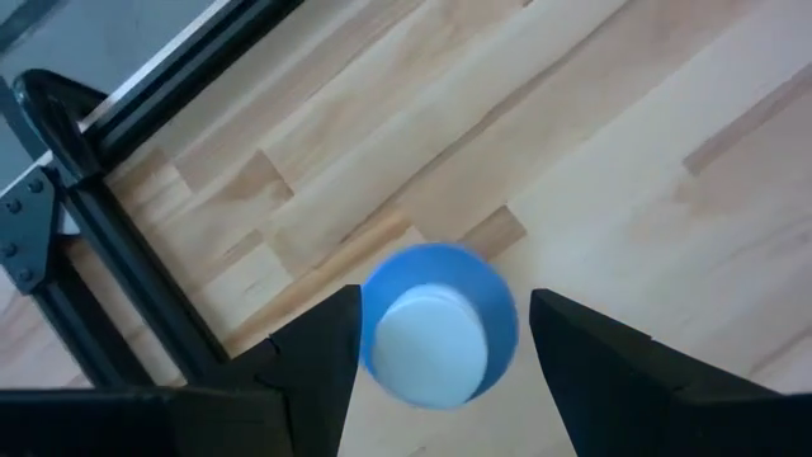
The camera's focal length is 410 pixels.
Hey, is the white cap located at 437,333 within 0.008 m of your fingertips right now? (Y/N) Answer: N.
